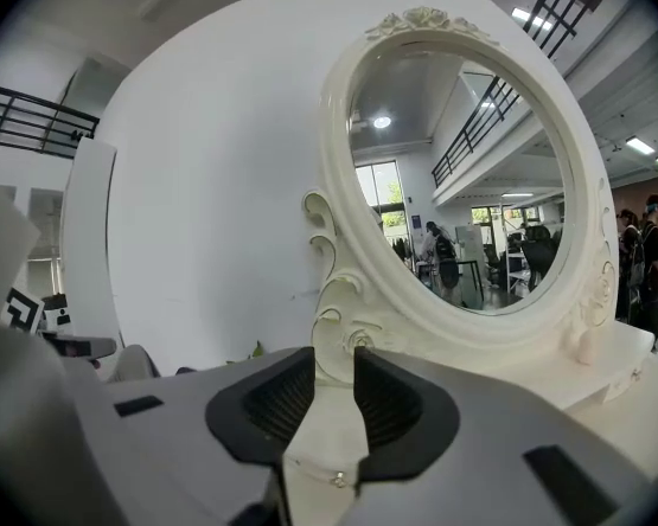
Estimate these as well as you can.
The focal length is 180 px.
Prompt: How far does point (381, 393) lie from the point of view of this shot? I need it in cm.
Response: The depth is 7.7 centimeters.

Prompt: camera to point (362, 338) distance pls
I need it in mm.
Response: It's roughly 240 millimeters from the lens.

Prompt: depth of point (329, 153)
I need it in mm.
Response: It's 240 millimeters away.

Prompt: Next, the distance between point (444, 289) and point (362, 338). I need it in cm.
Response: About 14.2 centimeters, straight-line.

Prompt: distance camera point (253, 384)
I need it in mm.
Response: Somewhere near 62 millimeters.

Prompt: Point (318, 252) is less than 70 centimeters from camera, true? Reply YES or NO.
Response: YES

